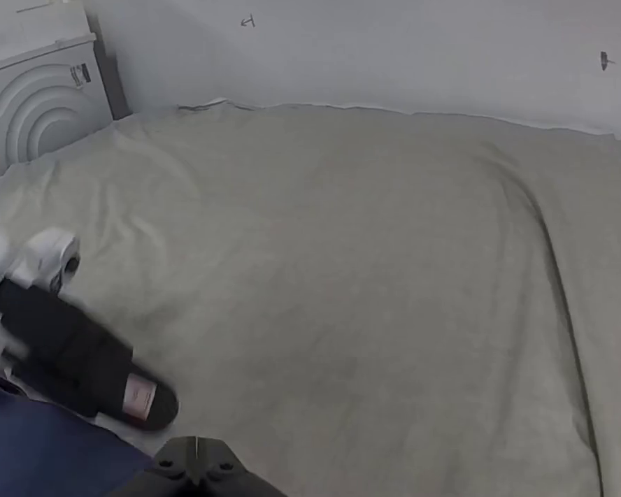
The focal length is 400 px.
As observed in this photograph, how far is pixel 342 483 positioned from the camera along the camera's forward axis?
21.1 centimetres

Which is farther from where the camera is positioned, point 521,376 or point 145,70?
point 145,70

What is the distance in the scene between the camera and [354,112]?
0.91m

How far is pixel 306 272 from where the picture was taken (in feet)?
1.27

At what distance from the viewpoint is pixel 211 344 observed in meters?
0.31

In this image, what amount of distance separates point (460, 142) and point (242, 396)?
60.3 centimetres

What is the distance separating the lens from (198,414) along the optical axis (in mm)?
253

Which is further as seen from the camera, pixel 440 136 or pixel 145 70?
pixel 145 70

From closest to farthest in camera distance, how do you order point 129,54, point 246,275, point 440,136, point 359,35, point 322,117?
1. point 246,275
2. point 440,136
3. point 322,117
4. point 359,35
5. point 129,54

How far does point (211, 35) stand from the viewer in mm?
1136

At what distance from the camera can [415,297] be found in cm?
34.8

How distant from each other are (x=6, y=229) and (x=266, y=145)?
0.50 m

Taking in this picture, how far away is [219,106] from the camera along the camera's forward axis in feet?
3.52

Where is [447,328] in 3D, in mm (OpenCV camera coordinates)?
(114, 62, 313)

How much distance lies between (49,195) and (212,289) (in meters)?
0.50

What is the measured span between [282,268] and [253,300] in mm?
55

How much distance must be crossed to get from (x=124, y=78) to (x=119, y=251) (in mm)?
1240

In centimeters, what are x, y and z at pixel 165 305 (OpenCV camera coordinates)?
(-13.6, 5.4, 35.6)

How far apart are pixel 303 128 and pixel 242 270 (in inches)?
20.17

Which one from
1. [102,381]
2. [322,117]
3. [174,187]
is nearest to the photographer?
[102,381]

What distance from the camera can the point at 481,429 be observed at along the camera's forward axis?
0.771 feet

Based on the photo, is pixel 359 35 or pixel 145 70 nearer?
pixel 359 35

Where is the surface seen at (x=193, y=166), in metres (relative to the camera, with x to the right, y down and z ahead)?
(-0.202, -0.147, 0.672)
